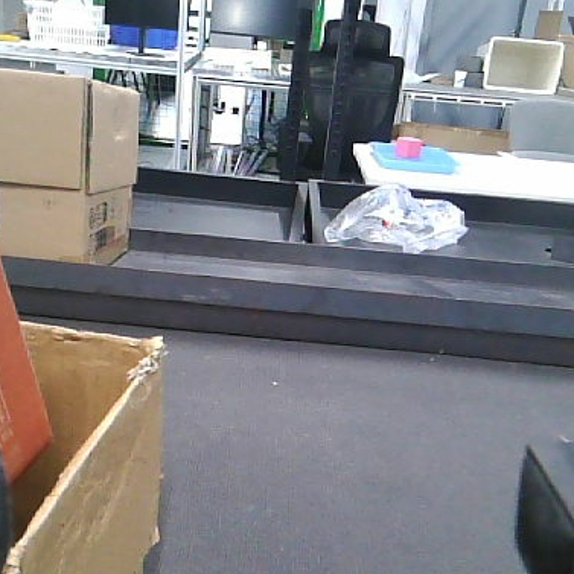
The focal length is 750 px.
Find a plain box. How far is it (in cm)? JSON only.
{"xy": [57, 224], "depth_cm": 93.6}
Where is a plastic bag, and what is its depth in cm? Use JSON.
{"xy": [385, 215], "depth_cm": 167.0}
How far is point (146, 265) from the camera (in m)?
1.099
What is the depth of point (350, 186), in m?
1.888
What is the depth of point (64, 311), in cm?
94.3
